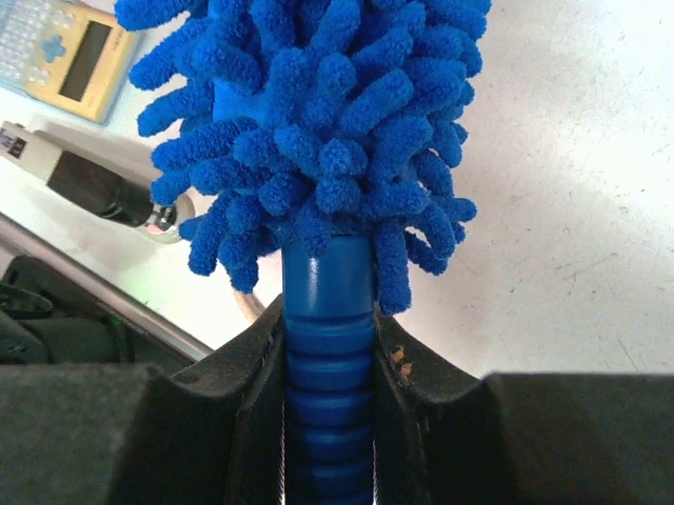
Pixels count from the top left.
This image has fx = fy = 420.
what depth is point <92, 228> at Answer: 0.306m
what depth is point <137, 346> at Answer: 0.280m
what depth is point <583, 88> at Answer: 0.242m
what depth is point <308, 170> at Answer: 0.087m
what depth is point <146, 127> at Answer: 0.100m
